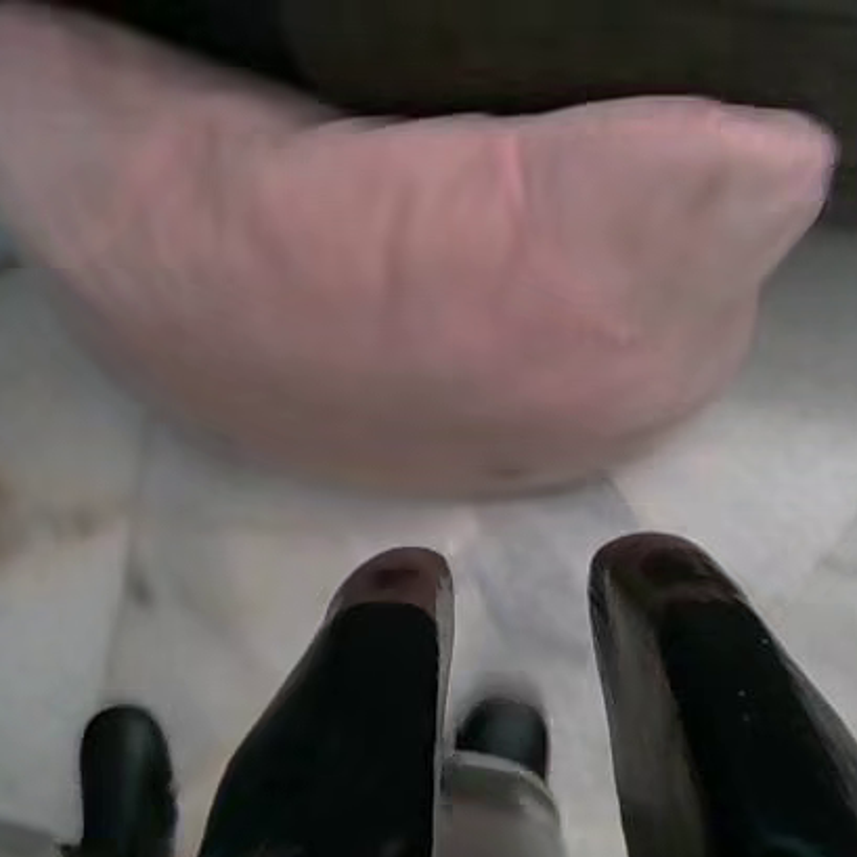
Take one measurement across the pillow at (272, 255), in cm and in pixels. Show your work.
Actual size: about 36.0 cm
Endpoints: (1, 217), (750, 322)
Size in pixels = sqrt((750 - 1)^2 + (322 - 217)^2) = 756 px
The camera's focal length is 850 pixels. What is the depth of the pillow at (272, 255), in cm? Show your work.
Distance from the camera = focal length * actual size / size in pixels = 850 * 36.0 / 756 = 40.5 cm
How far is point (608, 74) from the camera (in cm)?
33.6
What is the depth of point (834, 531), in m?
0.635
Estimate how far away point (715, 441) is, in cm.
64.5
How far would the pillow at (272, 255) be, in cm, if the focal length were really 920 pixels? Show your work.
Distance from the camera = focal length * actual size / size in pixels = 920 * 36.0 / 756 = 43.8 cm
